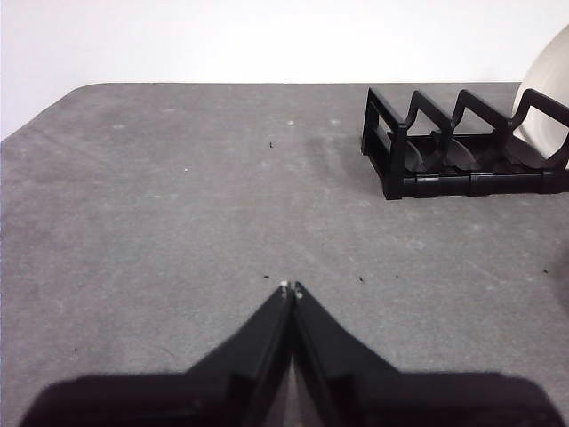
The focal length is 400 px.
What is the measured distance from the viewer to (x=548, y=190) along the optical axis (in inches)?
16.42

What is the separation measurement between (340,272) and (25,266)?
0.248 metres

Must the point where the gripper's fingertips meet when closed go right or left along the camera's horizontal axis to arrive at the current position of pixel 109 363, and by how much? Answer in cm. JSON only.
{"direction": "left", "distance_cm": 11.0}

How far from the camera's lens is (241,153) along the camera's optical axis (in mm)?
494

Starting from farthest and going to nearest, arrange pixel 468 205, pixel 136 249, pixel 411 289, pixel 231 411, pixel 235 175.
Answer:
pixel 235 175, pixel 468 205, pixel 136 249, pixel 411 289, pixel 231 411

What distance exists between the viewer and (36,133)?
1.759 ft

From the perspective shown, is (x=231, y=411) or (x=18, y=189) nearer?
(x=231, y=411)

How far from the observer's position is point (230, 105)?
0.641 m

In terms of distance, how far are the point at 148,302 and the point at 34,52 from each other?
622mm

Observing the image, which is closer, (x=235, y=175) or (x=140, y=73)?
(x=235, y=175)

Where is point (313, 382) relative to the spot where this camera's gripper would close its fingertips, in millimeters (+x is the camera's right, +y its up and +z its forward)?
(5, -9, -46)

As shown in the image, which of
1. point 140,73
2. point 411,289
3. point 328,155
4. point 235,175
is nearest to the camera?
point 411,289

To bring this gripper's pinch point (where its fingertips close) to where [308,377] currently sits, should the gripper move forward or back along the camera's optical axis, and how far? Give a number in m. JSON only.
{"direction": "back", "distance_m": 0.040}

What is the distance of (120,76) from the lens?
72.4 cm

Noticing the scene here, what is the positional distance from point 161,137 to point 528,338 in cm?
45.7

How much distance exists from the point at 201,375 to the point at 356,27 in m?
0.748

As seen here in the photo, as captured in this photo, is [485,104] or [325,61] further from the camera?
[325,61]

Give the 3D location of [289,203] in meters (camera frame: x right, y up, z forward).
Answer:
(-0.002, 0.011, 0.401)

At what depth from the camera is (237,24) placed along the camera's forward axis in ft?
2.270

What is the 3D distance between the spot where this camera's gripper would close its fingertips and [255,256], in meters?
0.201

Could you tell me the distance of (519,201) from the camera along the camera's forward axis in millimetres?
405

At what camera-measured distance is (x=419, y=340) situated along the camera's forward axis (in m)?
0.263

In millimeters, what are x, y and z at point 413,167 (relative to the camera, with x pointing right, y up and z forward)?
(125, 47, 412)

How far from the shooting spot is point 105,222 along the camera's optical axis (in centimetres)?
36.9

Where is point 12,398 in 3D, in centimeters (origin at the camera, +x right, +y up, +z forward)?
(-15.7, -10.5, 22.8)

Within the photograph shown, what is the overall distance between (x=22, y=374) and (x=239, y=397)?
0.804 feet

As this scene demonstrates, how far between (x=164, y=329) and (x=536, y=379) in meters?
0.232
